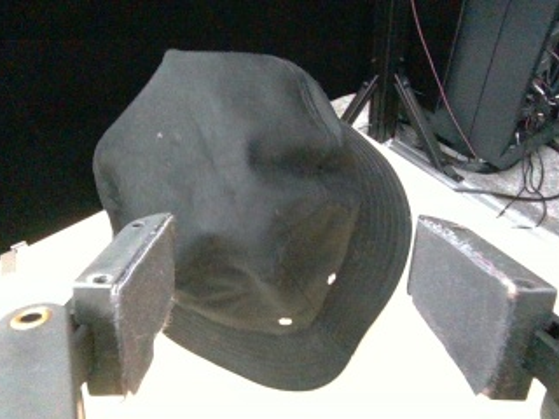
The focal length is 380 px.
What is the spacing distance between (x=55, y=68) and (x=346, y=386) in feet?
3.29

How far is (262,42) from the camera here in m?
1.19

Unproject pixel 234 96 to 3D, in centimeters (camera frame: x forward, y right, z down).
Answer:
(20.9, -2.5, -6.2)

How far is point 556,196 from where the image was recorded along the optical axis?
4.345ft

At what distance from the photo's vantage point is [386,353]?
1.136 feet

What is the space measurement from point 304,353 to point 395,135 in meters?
1.46

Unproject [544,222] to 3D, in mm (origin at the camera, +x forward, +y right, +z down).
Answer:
(1257, 838, 42)

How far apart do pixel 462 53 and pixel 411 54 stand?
183 mm

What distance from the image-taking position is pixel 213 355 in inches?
12.57

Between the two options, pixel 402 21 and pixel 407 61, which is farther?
pixel 407 61

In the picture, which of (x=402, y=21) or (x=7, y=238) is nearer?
(x=7, y=238)

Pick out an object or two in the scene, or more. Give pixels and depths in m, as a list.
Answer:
- black hat (252,210): 0.194 m

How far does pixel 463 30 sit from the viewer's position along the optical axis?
1207mm

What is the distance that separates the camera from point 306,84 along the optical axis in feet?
0.78

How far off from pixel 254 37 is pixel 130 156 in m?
1.07

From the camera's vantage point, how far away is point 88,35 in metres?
0.92

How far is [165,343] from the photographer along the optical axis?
0.38m

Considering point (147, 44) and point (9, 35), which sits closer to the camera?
point (9, 35)
